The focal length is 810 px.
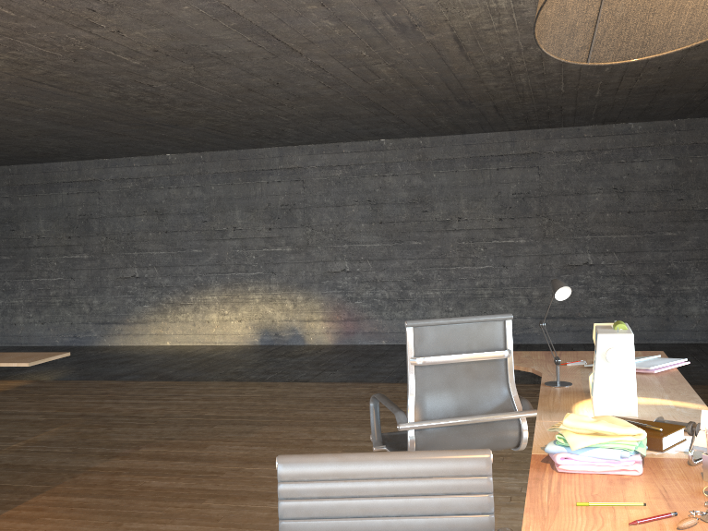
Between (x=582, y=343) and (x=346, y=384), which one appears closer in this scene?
(x=346, y=384)

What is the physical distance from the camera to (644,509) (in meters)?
1.80

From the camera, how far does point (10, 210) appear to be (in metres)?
11.7

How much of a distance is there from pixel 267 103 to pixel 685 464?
18.3 ft

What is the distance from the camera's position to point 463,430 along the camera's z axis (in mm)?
3148

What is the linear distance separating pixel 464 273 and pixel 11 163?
21.5ft

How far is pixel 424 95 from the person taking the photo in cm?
698

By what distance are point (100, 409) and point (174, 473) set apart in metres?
2.15

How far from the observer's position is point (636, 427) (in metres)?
2.13

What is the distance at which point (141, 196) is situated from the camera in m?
11.2

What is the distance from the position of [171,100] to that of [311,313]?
452 cm

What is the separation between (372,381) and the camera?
7890mm

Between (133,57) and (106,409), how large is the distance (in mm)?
3024

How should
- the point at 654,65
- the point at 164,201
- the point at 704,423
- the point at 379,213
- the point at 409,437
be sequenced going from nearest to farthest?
the point at 704,423 → the point at 409,437 → the point at 654,65 → the point at 379,213 → the point at 164,201

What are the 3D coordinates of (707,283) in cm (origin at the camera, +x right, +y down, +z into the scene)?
(407, 21, 945)

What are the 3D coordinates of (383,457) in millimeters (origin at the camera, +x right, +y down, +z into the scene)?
(66, 427, 1857)

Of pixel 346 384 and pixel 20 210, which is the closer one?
pixel 346 384

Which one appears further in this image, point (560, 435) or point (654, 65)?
point (654, 65)

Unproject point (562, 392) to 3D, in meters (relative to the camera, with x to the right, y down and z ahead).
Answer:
(0.77, 0.46, 3.03)

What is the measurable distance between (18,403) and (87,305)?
14.6 ft

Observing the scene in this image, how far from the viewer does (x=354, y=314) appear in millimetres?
10505

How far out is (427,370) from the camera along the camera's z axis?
3.15m

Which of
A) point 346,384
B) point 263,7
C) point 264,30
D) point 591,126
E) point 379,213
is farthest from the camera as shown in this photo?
point 379,213
